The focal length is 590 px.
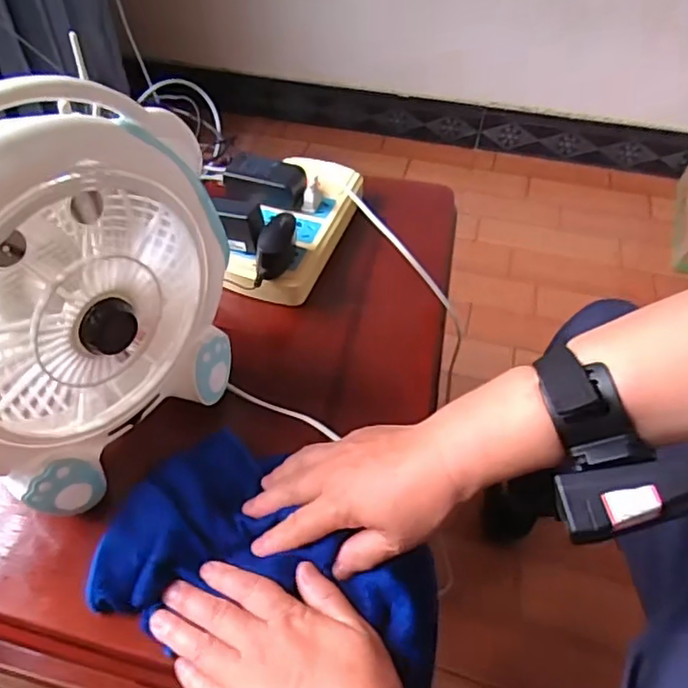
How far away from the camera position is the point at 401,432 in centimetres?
39.6

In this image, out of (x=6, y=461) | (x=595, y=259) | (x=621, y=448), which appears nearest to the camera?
(x=621, y=448)

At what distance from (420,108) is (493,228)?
462mm

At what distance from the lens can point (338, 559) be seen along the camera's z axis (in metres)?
0.401

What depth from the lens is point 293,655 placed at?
341 mm

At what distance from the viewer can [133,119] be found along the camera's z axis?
1.179ft

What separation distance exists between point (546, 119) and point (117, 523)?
1.538 meters

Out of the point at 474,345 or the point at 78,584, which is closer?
the point at 78,584

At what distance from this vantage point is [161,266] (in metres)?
0.404

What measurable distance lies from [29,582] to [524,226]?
1.314 m

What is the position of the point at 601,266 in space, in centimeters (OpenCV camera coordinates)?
(56.8, -17.8, 137.4)

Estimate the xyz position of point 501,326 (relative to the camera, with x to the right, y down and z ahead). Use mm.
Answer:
(314, -40, 1241)

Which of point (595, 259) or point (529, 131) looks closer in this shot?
point (595, 259)

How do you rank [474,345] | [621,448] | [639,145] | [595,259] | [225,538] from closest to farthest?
[621,448], [225,538], [474,345], [595,259], [639,145]

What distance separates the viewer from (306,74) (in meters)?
1.594

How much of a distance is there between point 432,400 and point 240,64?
141.2cm

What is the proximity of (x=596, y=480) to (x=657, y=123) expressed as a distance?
153.6 centimetres

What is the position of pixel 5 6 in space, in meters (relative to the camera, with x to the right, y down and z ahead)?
(-0.674, -0.673, 1.077)

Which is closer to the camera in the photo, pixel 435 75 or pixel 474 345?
pixel 474 345

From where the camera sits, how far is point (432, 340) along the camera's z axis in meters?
0.591

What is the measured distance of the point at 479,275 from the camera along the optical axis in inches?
52.62

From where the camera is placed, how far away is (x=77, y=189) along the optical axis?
32.2 centimetres

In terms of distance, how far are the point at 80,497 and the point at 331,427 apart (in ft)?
0.637
